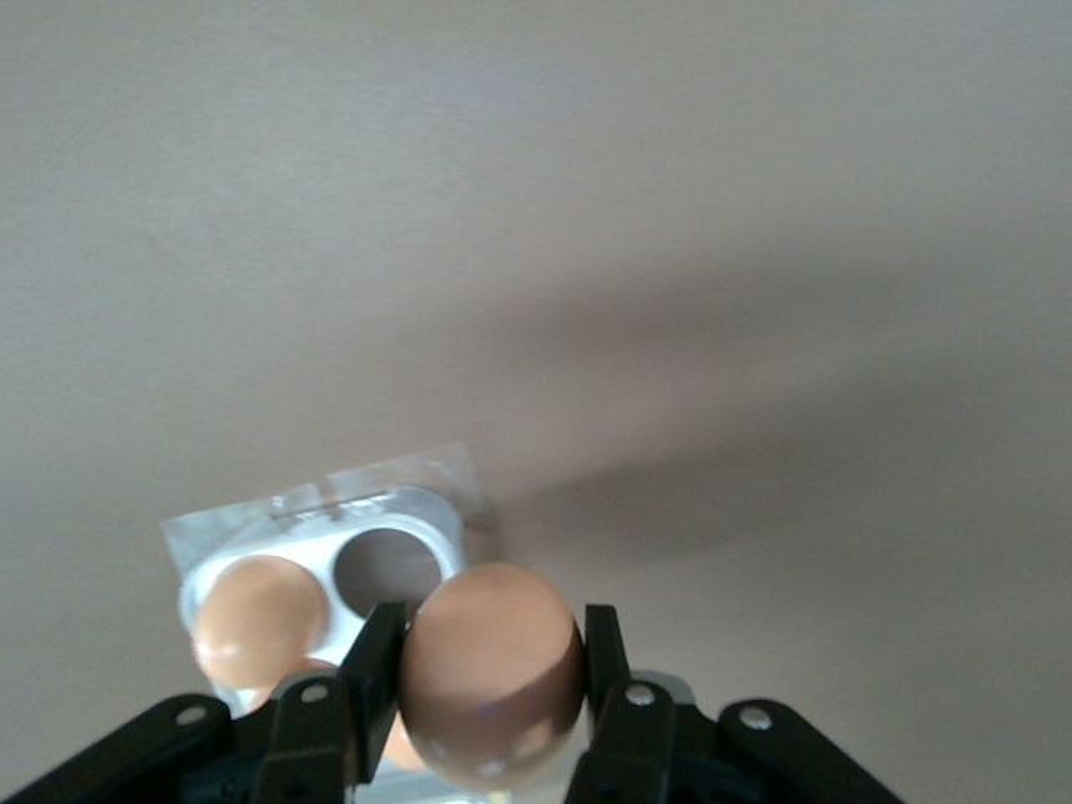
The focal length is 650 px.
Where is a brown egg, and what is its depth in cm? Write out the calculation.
Pixel: (262, 618)
Endpoints: (210, 594), (306, 652)
Apparent span = sqrt((306 - 210)**2 + (652 - 594)**2) = 112 px
True span ~ 3.9 cm
Depth = focal length * true span / apparent span = 650 * 3.9 / 112 = 22.6 cm
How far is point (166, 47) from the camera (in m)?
0.221
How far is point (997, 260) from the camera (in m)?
0.238
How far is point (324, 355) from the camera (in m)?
0.247
